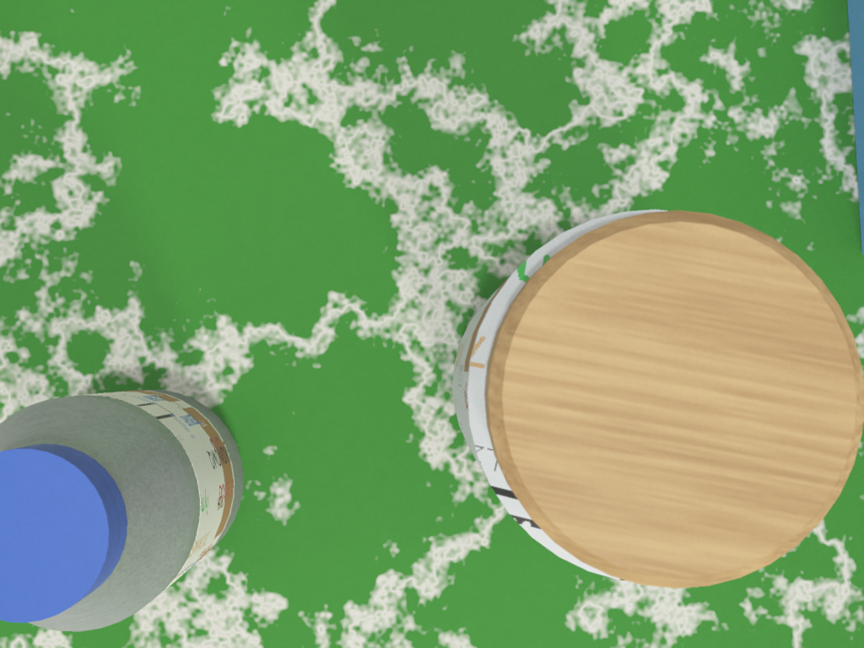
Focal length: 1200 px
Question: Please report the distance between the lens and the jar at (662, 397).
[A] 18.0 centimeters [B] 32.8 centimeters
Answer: A

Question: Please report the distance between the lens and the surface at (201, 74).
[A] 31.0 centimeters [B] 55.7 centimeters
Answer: A

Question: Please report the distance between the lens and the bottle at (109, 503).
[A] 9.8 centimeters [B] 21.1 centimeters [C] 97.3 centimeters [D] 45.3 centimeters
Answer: B

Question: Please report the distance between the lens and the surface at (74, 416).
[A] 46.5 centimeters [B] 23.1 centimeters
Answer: B

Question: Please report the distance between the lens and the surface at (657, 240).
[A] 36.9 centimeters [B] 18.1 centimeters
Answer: B

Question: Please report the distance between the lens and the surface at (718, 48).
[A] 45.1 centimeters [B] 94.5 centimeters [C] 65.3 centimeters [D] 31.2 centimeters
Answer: D

